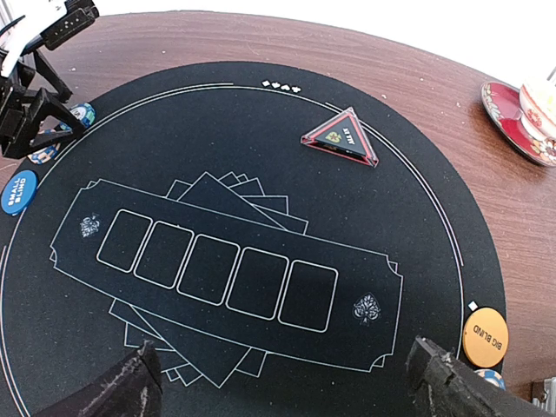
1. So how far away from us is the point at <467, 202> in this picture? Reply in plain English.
It's roughly 241 mm from the lens.
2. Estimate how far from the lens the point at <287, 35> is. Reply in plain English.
Close to 360 mm.
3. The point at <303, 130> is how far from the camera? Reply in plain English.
Roughly 265 mm from the viewpoint.
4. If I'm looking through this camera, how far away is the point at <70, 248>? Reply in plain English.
I'd estimate 191 mm.
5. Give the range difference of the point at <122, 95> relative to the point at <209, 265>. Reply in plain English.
Roughly 81 mm farther from the camera.
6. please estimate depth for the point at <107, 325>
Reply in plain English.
168 mm, roughly.
